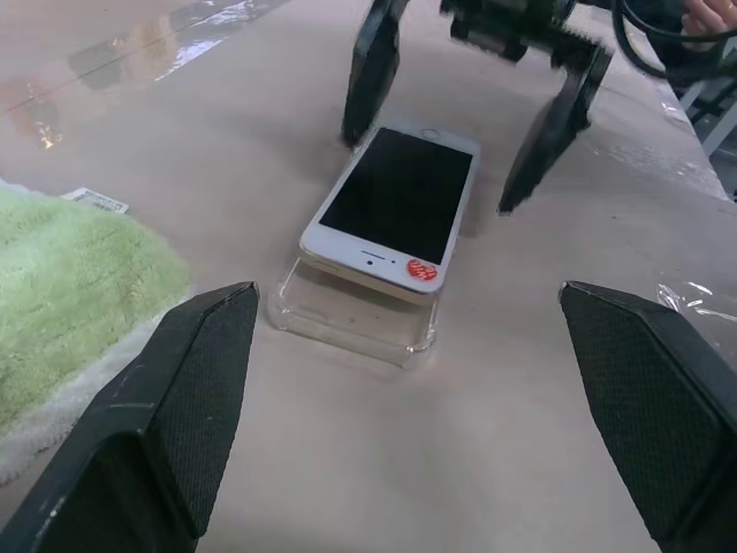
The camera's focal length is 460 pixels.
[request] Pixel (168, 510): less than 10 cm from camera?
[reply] Yep
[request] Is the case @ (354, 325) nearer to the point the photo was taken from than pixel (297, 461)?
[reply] Nope
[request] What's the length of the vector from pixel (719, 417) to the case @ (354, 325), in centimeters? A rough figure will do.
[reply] ~11 cm
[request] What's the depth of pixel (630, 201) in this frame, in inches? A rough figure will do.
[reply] Roughly 10 in.
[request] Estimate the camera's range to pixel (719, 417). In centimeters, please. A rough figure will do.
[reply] The depth is 6 cm.
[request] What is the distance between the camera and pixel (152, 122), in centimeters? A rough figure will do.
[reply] Estimated at 23 cm.
